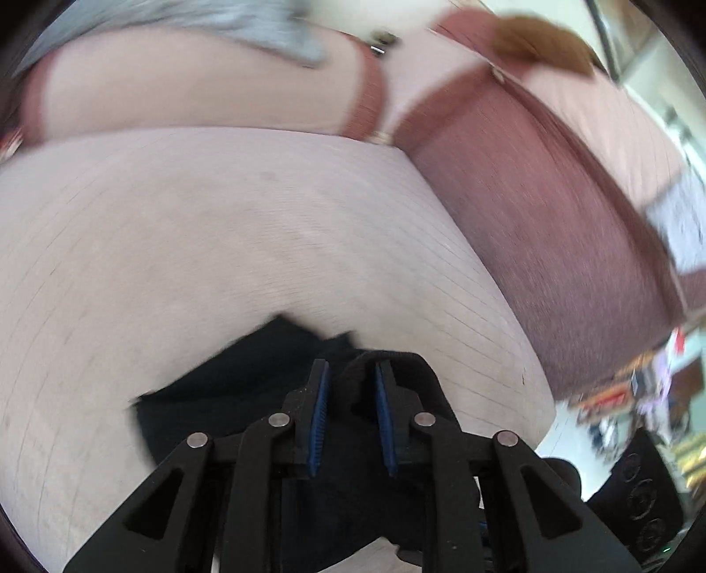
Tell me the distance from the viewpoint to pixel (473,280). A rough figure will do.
0.46 m
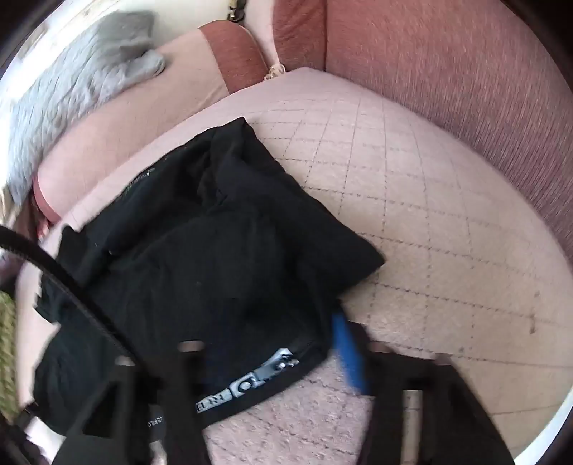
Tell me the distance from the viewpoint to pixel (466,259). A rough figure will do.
0.12 m
